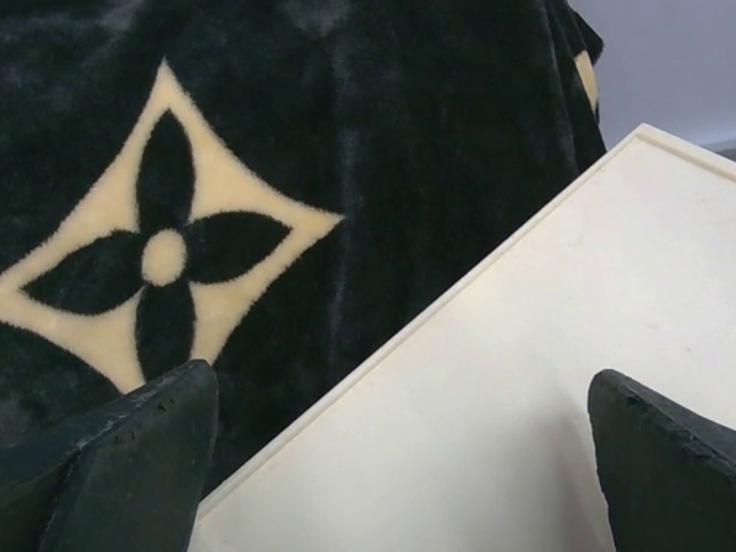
The distance from the camera to the spot at pixel (486, 32) exceeds that to the spot at pixel (716, 173) by 10 centimeters.
The z-distance from the camera to the spot at pixel (360, 459) is 14 centimeters.
In this image, the depth of the spot at pixel (3, 54) is roughly 28 centimeters.
distance from the spot at pixel (155, 277) to the spot at pixel (360, 459) is roughly 16 centimeters
The extra depth of the spot at pixel (451, 65) over the spot at pixel (473, 297) is 13 centimeters.
The range from the camera to the spot at pixel (155, 277) is 27 centimeters.
